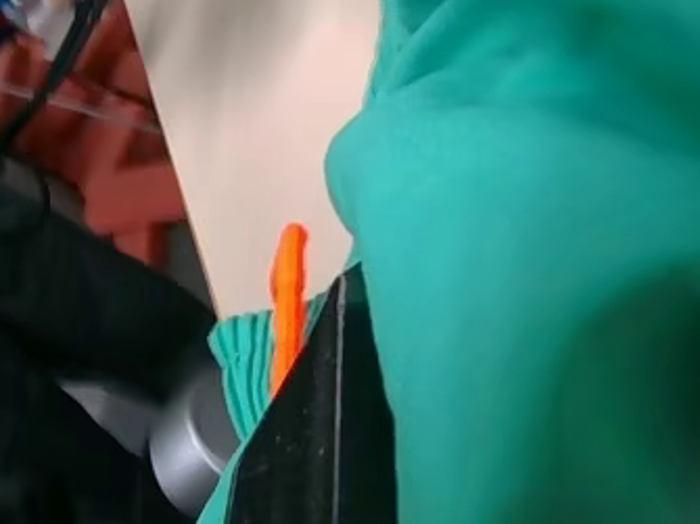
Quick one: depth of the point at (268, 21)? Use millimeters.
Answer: The point at (268, 21) sits about 373 mm away.
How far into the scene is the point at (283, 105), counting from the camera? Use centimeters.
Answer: Roughly 34.5 cm.
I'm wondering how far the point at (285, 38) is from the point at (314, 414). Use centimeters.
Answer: Somewhere around 31.2 cm.
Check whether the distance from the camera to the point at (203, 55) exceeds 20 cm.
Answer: Yes
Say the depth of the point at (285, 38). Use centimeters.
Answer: That's 35.9 cm.
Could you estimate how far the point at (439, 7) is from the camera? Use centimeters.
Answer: 8.9 cm.
